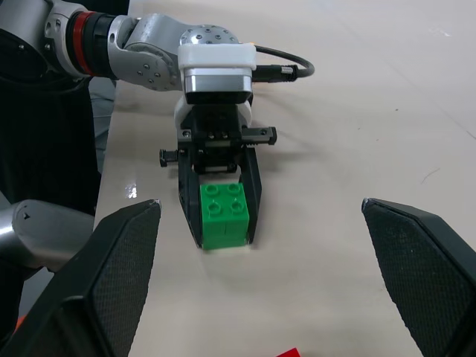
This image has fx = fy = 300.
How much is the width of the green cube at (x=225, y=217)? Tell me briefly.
Close to 3.0 centimeters.
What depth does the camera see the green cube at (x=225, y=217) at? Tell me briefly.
About 18.6 centimeters.
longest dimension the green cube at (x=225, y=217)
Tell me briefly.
Looks like 4.4 centimeters.
